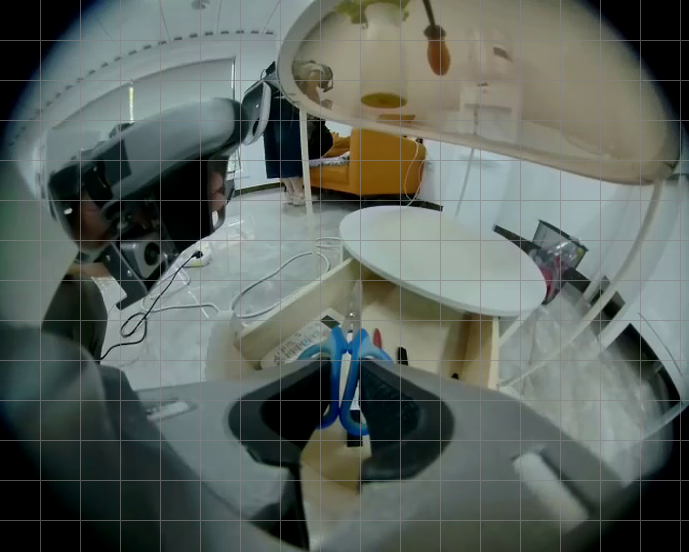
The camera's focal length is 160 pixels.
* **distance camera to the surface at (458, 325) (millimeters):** 248
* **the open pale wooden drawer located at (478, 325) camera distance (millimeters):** 209
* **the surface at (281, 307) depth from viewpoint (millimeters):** 185
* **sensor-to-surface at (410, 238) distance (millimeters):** 278
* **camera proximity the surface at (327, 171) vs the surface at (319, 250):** surface at (319, 250)
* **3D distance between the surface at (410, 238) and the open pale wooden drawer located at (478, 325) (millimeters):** 184
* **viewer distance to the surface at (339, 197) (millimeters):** 1549
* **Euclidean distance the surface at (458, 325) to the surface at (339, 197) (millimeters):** 1596
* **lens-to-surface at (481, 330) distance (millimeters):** 187
